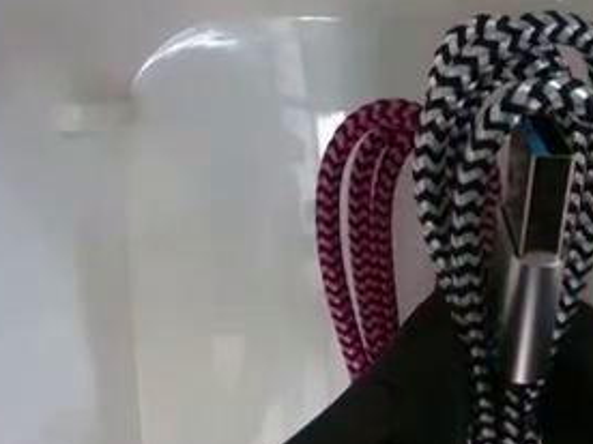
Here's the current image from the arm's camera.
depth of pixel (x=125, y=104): 13.7 centimeters
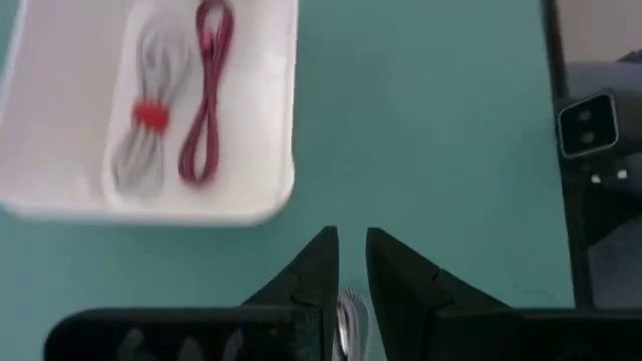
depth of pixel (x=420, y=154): 24.5 centimeters
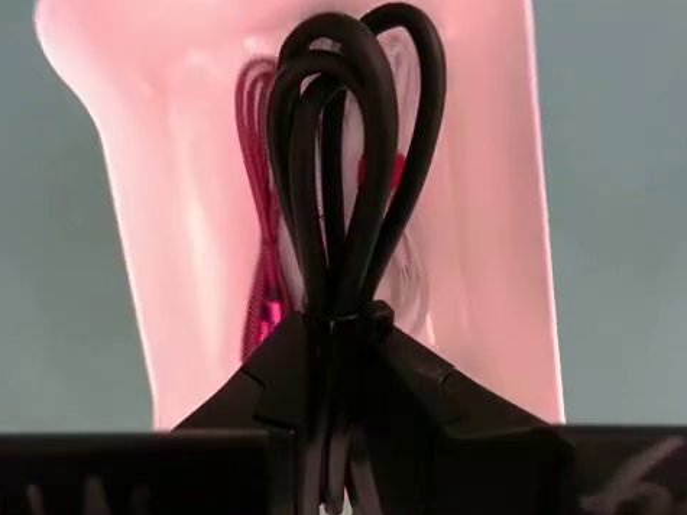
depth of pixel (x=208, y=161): 21.2 centimeters
